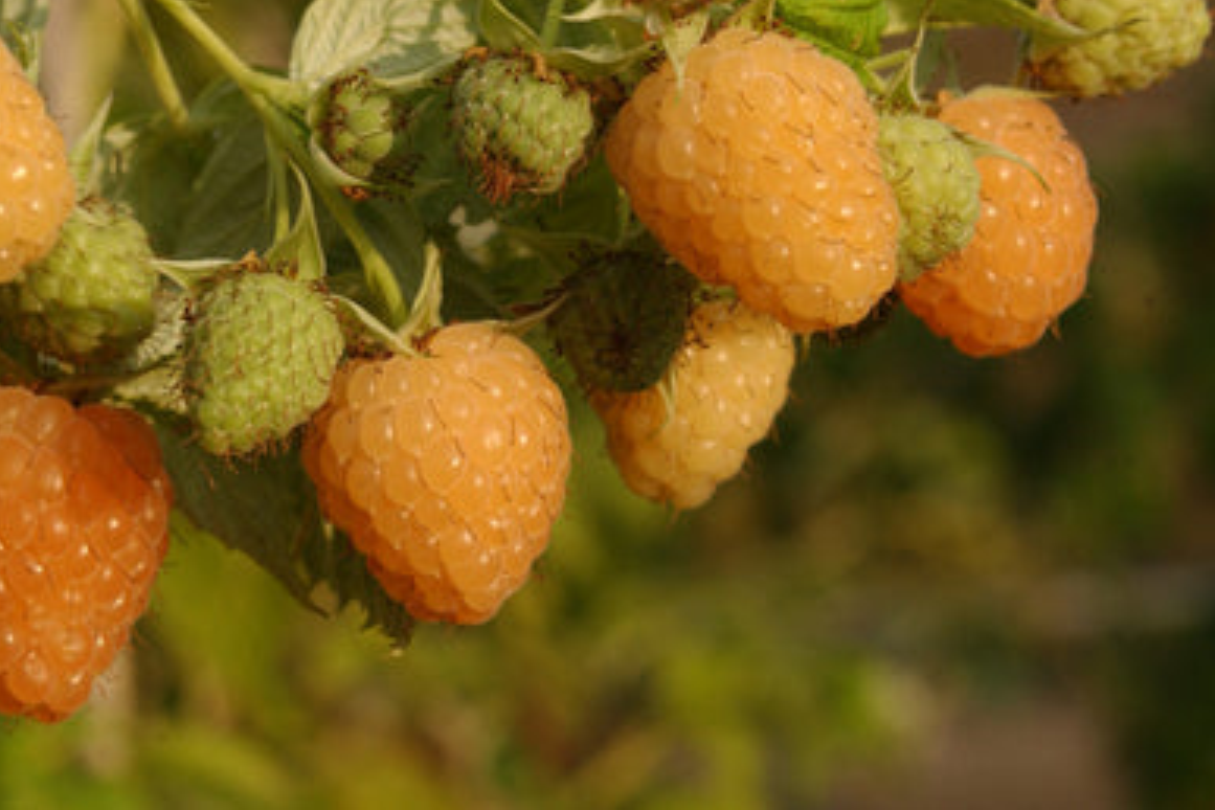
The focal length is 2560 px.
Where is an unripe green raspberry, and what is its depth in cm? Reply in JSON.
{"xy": [259, 359], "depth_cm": 18.0}
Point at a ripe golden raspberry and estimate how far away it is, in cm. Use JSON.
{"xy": [32, 541], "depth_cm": 18.6}
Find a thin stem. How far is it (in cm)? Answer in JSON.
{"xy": [149, 48], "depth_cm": 20.0}
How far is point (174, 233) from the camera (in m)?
0.211
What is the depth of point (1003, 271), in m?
0.196
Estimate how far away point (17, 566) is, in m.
0.185
